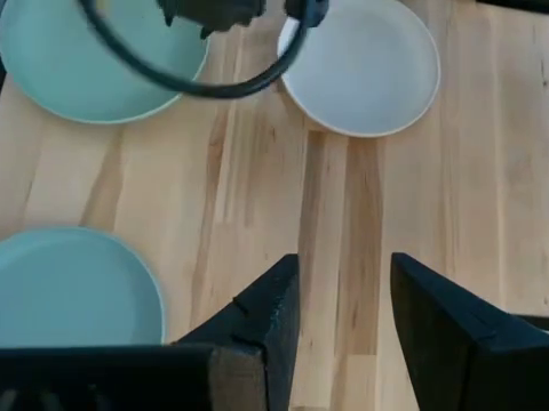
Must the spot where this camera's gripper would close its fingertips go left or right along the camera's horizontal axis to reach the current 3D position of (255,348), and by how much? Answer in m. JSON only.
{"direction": "left", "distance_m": 0.025}

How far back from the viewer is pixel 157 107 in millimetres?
387

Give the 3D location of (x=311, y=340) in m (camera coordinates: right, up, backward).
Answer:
(0.037, -0.133, -0.361)

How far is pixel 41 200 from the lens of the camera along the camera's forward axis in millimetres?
384

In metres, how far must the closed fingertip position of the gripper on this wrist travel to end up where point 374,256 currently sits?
0.29

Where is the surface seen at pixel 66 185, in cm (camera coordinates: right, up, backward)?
(-20.3, 2.0, -38.8)

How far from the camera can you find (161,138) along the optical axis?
1.317 ft

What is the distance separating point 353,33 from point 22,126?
0.37 m

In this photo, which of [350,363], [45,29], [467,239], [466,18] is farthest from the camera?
[466,18]

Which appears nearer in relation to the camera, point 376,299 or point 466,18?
point 376,299

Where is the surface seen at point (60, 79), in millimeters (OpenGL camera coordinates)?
(-220, 131, -407)

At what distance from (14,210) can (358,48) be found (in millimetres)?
399

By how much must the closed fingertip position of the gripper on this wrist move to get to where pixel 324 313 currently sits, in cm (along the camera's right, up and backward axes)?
(2.8, -8.9, -25.9)

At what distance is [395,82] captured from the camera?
0.42 metres

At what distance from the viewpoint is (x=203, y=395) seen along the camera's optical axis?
0.119 ft

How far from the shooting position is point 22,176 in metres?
0.39

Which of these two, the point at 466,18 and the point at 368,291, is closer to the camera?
the point at 368,291

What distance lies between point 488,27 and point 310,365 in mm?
462

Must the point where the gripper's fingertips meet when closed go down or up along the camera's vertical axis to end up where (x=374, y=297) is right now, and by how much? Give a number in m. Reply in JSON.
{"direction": "down", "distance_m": 0.076}

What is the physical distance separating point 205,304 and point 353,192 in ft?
0.62

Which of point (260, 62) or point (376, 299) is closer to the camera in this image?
point (376, 299)

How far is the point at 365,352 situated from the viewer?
0.36 meters

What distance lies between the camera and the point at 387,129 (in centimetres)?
39.6

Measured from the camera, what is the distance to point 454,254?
38.3 centimetres

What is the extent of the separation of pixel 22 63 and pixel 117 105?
95 mm

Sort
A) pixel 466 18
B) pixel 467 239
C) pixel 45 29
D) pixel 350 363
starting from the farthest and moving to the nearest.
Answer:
pixel 466 18 → pixel 45 29 → pixel 467 239 → pixel 350 363

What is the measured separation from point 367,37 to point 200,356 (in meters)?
0.47
